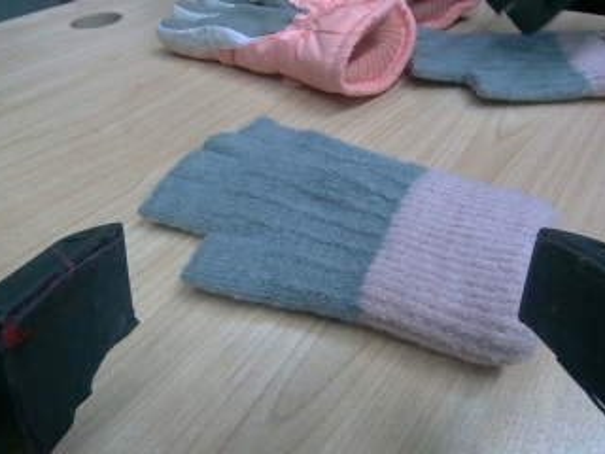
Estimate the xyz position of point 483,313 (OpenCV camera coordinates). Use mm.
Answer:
(56, 27, 129)

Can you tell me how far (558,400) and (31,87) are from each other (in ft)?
1.161

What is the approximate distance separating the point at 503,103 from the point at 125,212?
0.745 ft

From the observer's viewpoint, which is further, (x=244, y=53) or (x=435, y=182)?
(x=244, y=53)

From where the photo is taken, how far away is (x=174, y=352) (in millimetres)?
136

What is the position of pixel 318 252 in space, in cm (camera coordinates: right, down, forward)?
(0.6, 0.9, 15.3)

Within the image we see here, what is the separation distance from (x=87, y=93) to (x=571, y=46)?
1.079 feet

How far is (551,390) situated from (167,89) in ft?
0.884

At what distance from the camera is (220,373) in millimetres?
131

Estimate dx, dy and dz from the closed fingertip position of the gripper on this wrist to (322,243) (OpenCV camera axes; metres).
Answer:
(0.002, -0.002, 0.042)

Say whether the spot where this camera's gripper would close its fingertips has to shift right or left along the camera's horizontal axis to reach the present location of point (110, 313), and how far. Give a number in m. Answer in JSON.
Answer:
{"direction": "left", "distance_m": 0.045}

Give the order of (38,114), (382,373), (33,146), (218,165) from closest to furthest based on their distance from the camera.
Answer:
(382,373)
(218,165)
(33,146)
(38,114)

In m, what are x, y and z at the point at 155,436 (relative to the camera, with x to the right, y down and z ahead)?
(-0.043, 0.061, 0.117)

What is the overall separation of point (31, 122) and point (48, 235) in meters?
0.118

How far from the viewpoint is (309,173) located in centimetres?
18.1

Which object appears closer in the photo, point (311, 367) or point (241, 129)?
point (311, 367)

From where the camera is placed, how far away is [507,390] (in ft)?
0.414

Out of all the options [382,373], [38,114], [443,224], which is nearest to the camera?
[382,373]

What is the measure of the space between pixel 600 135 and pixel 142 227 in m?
0.242

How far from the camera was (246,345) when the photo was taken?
0.453ft

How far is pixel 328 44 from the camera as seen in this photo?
232 millimetres

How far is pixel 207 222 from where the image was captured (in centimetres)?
17.1

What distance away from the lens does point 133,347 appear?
0.451 ft

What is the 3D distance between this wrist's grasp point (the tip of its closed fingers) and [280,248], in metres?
0.044

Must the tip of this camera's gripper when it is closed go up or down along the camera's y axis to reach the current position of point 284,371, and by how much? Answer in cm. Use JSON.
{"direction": "down", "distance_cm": 3.9}

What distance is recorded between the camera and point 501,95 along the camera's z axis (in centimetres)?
24.7

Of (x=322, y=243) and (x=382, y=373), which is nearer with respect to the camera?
(x=382, y=373)
